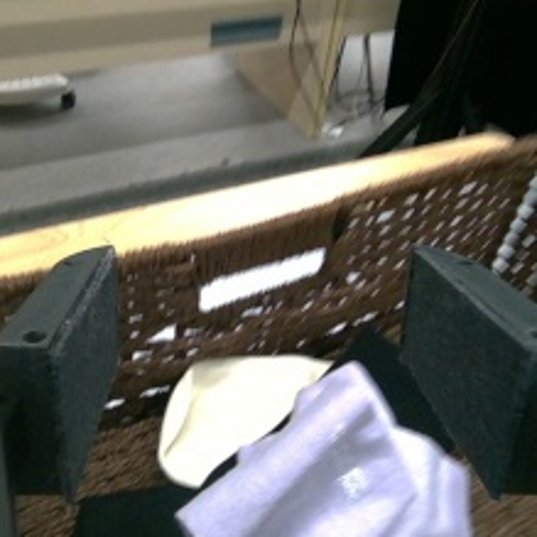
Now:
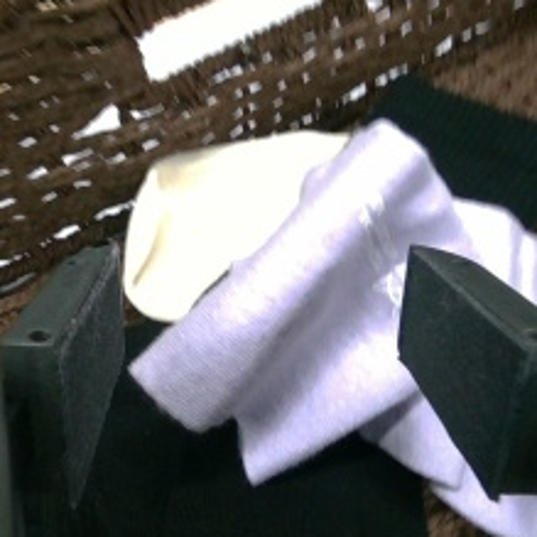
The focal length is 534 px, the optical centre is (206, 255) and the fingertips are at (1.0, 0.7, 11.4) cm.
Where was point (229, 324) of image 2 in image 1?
[246, 492]
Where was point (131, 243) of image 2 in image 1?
[167, 422]
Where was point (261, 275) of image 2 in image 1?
[268, 462]
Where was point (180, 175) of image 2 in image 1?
[208, 375]
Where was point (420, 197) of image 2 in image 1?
[369, 426]
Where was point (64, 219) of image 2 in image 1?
[118, 395]
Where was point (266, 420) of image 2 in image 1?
out of view
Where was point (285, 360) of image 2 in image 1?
[276, 524]
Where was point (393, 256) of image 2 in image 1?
[351, 461]
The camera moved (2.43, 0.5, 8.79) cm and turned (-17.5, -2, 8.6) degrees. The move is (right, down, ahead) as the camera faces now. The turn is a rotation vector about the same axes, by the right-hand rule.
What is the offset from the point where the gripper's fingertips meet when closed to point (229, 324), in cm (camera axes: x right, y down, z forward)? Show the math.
Same point in image 1: (246, 492)
Lens distortion: small
Corrected for the turn = (246, 492) rotated by (17.5, 2, -8.6) degrees = (282, 307)
Shift in x = 282 - 229 = 53 px
Pixels from centre = 282 - 206 = 76 px
Depth = (focal length * move right - pixels from centre * move ahead) / shift = (534 * 2.43 - 76 * 8.79) / 53 = (1297.62 - 668.04) / 53 = 629.58 / 53 = 11.9 cm
Right of the camera = (x - centre x) * depth / focal length = (229 - 206) * 11.9 / 534 = 0.5 cm
Down from the camera = (y - centre y) * depth / focal length = (324 - 255) * 11.9 / 534 = 1.5 cm
From the fingertips = (right, down, depth) - fingertips = (0.5, 1.5, 11.9) - (1.0, 0.7, 11.4) = (-0.5, 0.8, 0.5) cm
Is that point where the fingertips would close? yes
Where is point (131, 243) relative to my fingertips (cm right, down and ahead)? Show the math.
Same point in image 1: (167, 422)
Lens distortion: small
Corrected for the turn = (167, 422) rotated by (17.5, 2, -8.6) degrees = (199, 257)
Shift in x = 199 - 131 = 68 px
Pixels from centre = 199 - 206 = -7 px
Depth = (focal length * move right - pixels from centre * move ahead) / shift = (534 * 2.43 - (-7) * 8.79) / 68 = (1297.62 - (-61.53)) / 68 = 1359.15 / 68 = 20.0 cm
Right of the camera = (x - centre x) * depth / focal length = (131 - 206) * 20.0 / 534 = -2.8 cm
Down from the camera = (y - centre y) * depth / focal length = (243 - 255) * 20.0 / 534 = -0.4 cm
From the fingertips = (right, down, depth) - fingertips = (-2.8, -0.4, 20.0) - (1.0, 0.7, 11.4) = (-3.8, -1.1, 8.6) cm
Is that point where the fingertips would close? no
